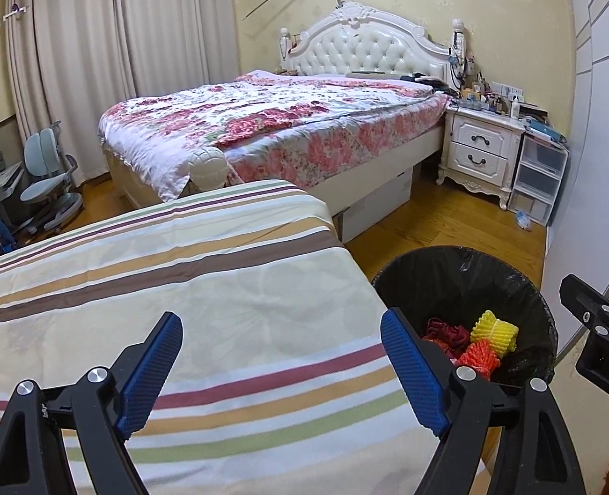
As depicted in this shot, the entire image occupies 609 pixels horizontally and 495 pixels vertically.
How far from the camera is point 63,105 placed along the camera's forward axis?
164.2cm

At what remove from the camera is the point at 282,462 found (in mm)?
136

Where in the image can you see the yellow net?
(495,331)

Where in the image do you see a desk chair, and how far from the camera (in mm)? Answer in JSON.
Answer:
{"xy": [51, 179], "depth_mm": 1544}

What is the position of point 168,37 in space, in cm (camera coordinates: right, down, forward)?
(-131.6, -211.7, 206.2)

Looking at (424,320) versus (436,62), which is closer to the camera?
(424,320)

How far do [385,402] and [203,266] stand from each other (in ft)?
0.70

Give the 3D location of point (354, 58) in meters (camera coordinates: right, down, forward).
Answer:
(0.462, -1.618, 2.062)

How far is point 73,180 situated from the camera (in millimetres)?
2031

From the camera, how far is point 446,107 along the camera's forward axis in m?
1.48

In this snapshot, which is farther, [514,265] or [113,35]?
[113,35]

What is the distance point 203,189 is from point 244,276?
418 mm

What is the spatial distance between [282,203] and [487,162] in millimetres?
1672

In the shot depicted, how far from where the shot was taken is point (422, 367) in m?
0.08

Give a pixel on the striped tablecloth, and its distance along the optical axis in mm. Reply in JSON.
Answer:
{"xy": [136, 281], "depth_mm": 266}

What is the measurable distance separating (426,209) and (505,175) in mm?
605

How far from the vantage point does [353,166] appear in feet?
3.44

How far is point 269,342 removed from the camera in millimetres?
211

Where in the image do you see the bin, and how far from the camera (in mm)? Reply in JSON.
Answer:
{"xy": [455, 267], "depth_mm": 397}

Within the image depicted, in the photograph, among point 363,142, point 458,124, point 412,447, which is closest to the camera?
point 412,447

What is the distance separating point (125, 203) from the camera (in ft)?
6.13
